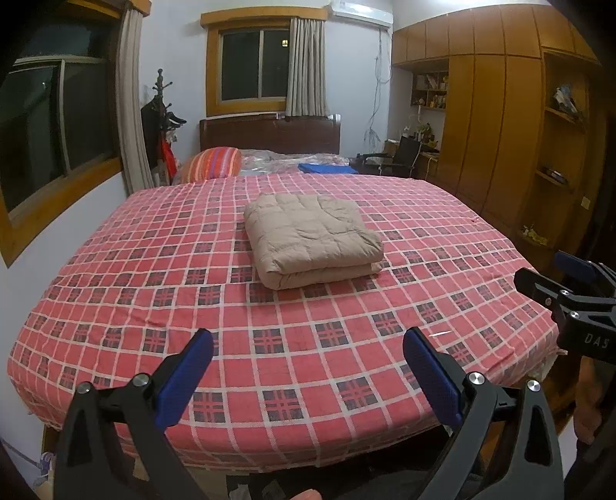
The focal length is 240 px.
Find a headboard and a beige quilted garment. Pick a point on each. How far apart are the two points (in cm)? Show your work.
Headboard: at (270, 134), depth ≈ 265.5 cm
Beige quilted garment: at (311, 238), depth ≈ 40.9 cm
Gap across the image ≈ 164.0 cm
Depth gap = 265.5 − 40.9 = 224.6 cm
Straight-line distance = √(gap across the image² + depth gap²) = √(164.0² + 224.6²) = 278.1 cm
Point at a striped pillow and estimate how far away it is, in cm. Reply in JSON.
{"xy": [214, 163], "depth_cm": 157.9}
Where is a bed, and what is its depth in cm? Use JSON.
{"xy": [308, 404], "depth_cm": 25.8}
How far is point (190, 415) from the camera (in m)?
0.23
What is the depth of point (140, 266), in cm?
45.5
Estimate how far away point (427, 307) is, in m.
0.40
